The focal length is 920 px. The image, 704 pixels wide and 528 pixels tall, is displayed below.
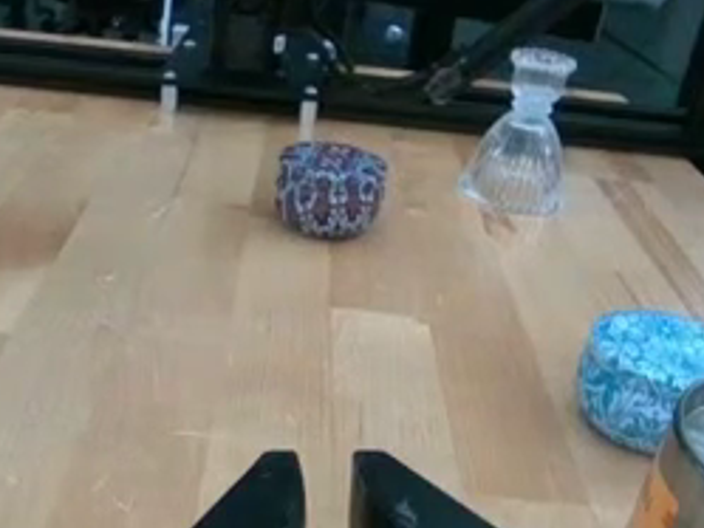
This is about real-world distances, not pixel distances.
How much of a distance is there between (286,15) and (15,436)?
459 millimetres

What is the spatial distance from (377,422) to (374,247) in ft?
0.566

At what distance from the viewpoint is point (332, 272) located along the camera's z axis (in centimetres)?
49.5

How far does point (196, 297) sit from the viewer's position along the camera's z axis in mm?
450

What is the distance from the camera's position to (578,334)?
18.72 inches

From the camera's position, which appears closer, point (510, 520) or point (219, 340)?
point (510, 520)

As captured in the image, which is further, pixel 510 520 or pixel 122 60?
pixel 122 60

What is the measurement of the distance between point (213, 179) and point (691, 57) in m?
0.416

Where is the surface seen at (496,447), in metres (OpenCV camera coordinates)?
(0.057, 0.075, 0.375)

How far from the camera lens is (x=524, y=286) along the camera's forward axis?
1.690ft

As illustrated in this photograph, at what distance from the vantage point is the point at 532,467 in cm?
36.7

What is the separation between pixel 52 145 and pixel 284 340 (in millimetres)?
280

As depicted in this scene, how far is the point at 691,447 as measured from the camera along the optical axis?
233 millimetres

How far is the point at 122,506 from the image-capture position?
0.307 meters

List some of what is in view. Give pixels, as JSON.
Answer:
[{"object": "small clear glass holder", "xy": [518, 134]}]

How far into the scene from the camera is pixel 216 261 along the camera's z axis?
0.490m

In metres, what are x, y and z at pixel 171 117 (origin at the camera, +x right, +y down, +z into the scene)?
(-0.141, -0.113, 0.704)

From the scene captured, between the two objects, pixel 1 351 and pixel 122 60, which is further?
pixel 122 60
